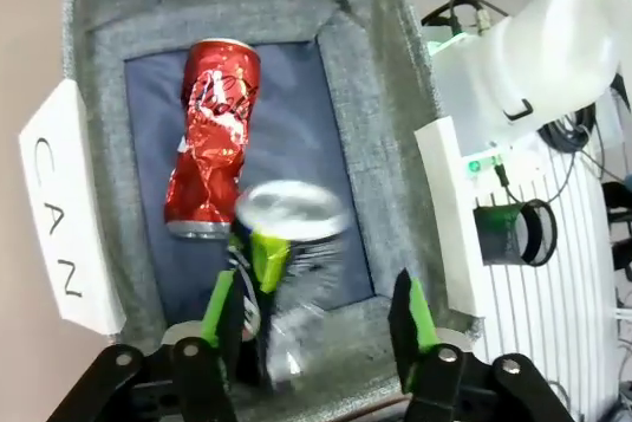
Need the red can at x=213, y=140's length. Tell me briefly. 12.9 cm end to end.
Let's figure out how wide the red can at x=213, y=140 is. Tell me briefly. Looks like 4.1 cm.
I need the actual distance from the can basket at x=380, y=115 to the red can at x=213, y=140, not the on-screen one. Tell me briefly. About 13.5 cm, straight-line.
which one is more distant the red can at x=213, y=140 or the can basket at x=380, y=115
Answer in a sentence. The can basket is deeper.
